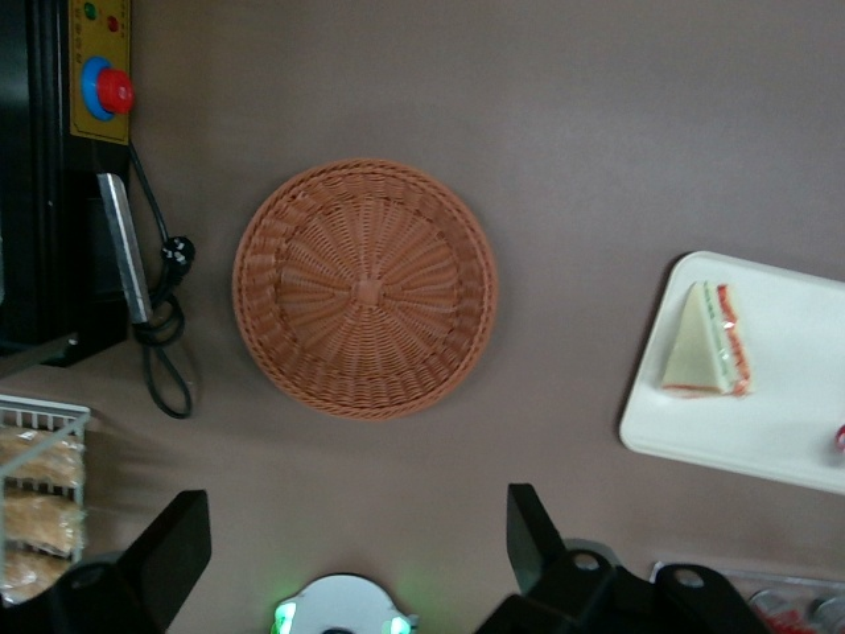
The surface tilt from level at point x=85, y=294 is 90 degrees.
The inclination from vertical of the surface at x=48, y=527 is 81 degrees.
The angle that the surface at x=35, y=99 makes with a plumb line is 47 degrees.
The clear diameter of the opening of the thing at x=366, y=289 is 27.4 centimeters.
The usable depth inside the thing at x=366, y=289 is 4.7 centimeters.
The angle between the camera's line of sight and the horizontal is 78 degrees.
